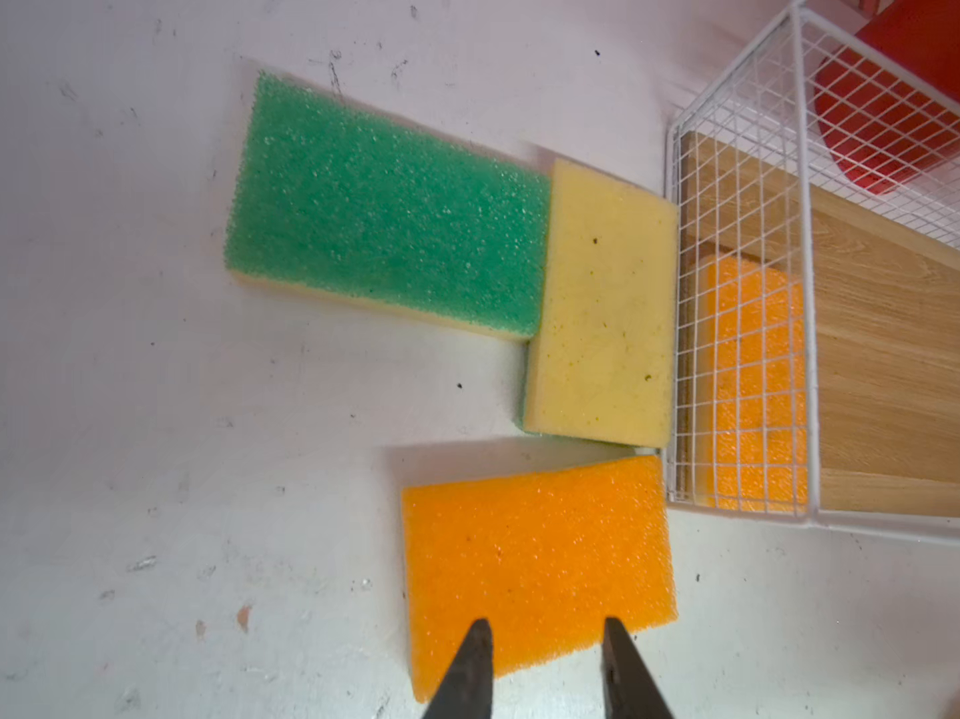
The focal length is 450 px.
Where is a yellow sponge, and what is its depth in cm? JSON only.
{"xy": [600, 305], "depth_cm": 20.3}
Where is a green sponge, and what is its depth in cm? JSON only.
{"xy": [386, 207], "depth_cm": 17.1}
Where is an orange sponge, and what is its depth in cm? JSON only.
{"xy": [535, 561], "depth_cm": 18.0}
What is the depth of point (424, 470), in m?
0.19
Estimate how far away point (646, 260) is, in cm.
21.6
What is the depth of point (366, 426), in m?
0.18
